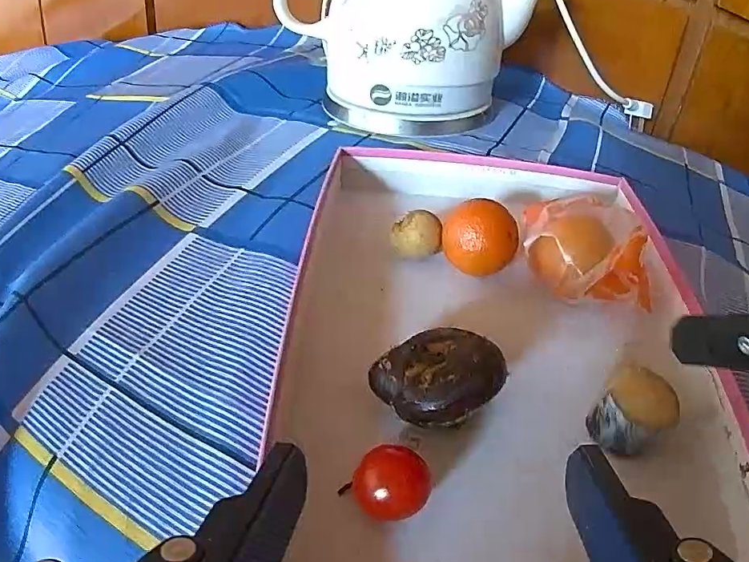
Taking depth into account, what's the distance between the pink-rimmed tray at pixel (295,340) and the white kettle at pixel (415,27) (millimetres)?
257 mm
Taking depth into account, what's the distance between the dark fruit at pixel (436,376) and the small yellow fruit at pixel (416,233) (millimetres)?
97 mm
How far into the scene is the small yellow fruit at pixel (416,233), counting from the camera (millimetres)?
244 mm
teleop here, will the cherry tomato fit between the pads at 60 mm open?
Yes
The pink-rimmed tray or the white kettle: which one is farther away from the camera?
The white kettle
what is distance of the cherry tomato to the camera
In millimetres, please.
150 mm
